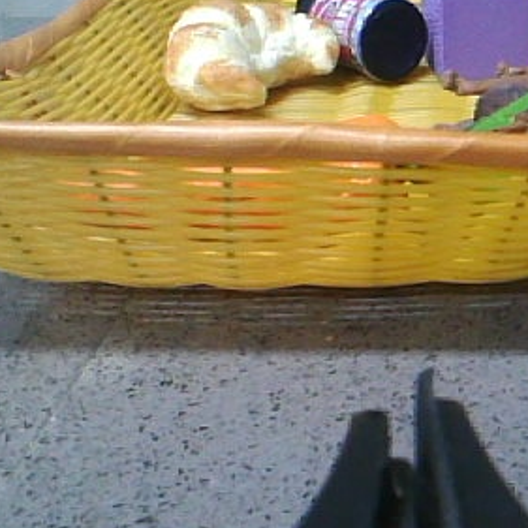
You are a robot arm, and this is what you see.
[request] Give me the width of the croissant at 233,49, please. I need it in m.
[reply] Approximately 0.092 m
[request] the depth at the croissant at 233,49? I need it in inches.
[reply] Approximately 18.9 in
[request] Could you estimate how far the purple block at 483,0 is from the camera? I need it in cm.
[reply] Approximately 50.4 cm
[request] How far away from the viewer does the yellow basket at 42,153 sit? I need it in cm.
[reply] Approximately 25.8 cm
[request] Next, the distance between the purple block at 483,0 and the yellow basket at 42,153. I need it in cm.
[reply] Approximately 30.4 cm
